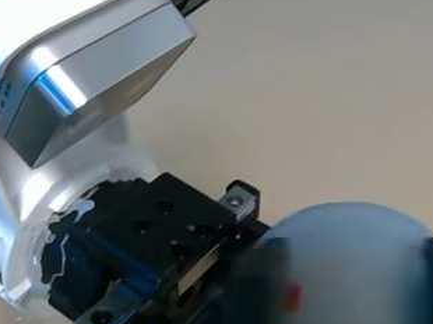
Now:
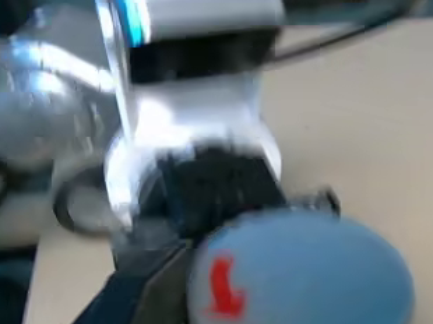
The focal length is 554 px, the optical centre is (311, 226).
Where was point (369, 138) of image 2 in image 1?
[194, 126]
